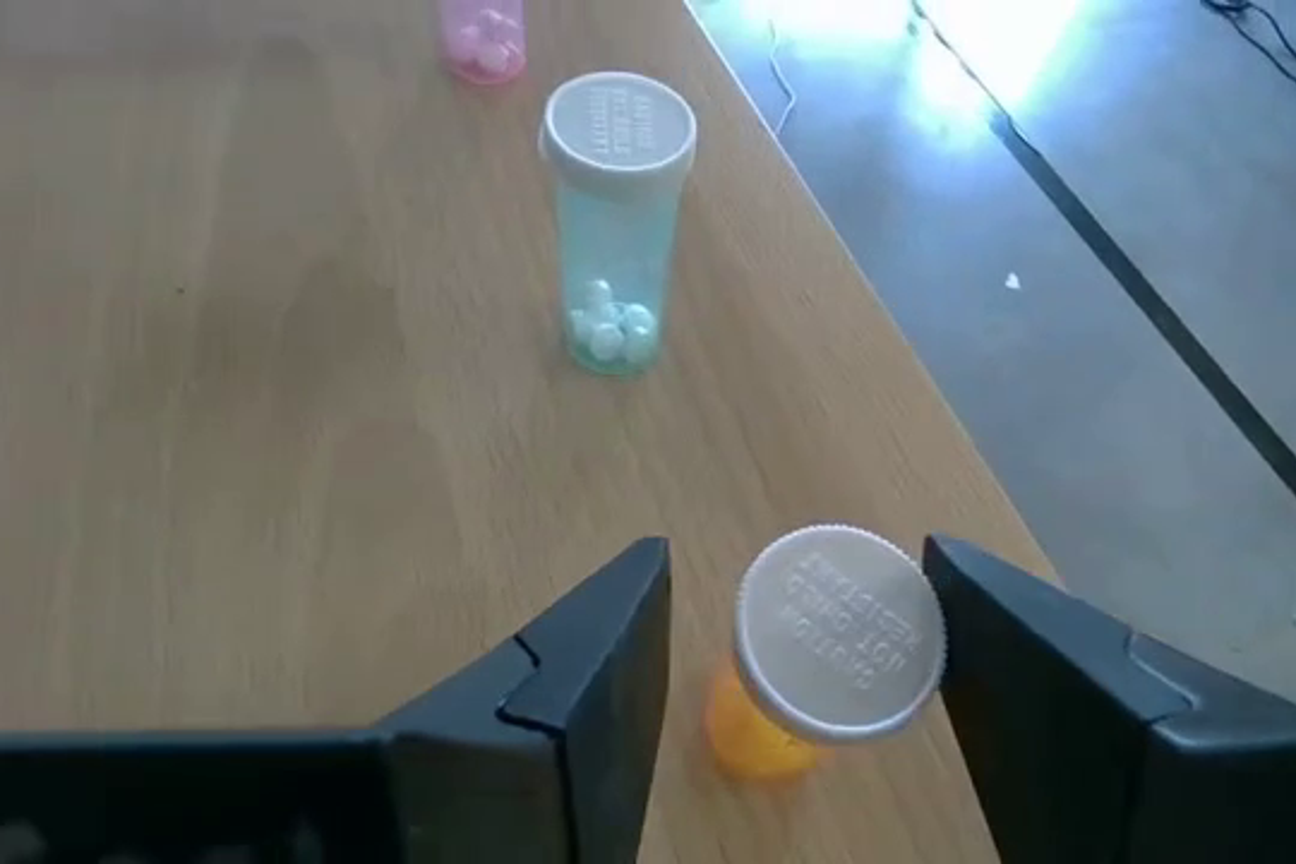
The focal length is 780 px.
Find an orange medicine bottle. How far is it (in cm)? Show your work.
Position in the image: (829, 649)
Opposite edges: (766, 550), (854, 740)
Span in pixels = √((854 - 766)² + (740 - 550)²) = 209 px
True span ≈ 2.4 cm
Distance = focal length × true span / span in pixels = 780 × 2.4 / 209 = 9.0 cm
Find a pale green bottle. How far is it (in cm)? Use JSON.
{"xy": [613, 222], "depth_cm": 13.8}
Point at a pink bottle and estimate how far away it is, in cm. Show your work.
Position in the image: (483, 37)
Opposite edges: (440, 42), (524, 42)
Span in pixels = 524 - 440 = 84 px
True span ≈ 2.3 cm
Distance = focal length × true span / span in pixels = 780 × 2.3 / 84 = 21.4 cm
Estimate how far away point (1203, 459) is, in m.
1.475
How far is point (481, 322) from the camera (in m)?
0.179
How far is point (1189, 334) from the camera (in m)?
1.642
